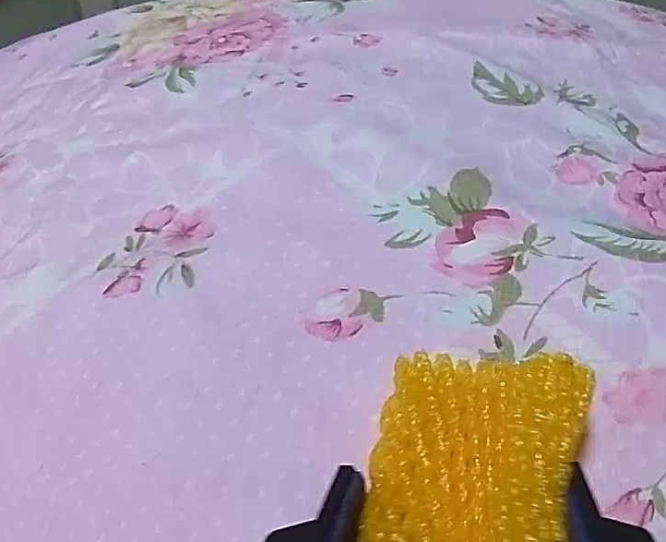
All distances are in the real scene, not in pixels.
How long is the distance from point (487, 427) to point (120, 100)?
0.282m

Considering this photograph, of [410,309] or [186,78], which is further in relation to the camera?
[186,78]

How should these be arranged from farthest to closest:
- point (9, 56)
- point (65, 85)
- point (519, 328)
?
point (9, 56) > point (65, 85) > point (519, 328)

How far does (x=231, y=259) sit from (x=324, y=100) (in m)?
0.104

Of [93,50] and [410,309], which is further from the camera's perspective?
[93,50]

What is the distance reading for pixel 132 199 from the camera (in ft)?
0.751

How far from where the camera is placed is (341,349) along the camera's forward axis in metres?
0.155

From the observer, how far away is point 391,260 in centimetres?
17.5

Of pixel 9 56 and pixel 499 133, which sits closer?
pixel 499 133

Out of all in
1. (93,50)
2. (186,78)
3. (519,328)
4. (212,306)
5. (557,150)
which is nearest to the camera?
(519,328)

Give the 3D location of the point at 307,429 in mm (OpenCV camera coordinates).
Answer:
(-7, 39, 139)

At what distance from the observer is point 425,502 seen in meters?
0.106

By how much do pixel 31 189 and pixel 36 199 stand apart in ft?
0.045

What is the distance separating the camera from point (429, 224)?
18.2cm

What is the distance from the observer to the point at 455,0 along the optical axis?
34.3 centimetres

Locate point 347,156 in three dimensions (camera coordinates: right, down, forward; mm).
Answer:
(5, -45, 219)

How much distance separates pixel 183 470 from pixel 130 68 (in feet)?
0.932

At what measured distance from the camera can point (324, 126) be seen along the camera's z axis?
0.239 m

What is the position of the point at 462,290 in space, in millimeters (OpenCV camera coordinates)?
(37, 5, 160)

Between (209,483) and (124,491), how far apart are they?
0.083 ft

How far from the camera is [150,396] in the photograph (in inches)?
6.11

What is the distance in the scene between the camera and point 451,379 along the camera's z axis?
4.86 inches

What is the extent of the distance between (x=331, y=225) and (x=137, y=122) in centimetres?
15.0
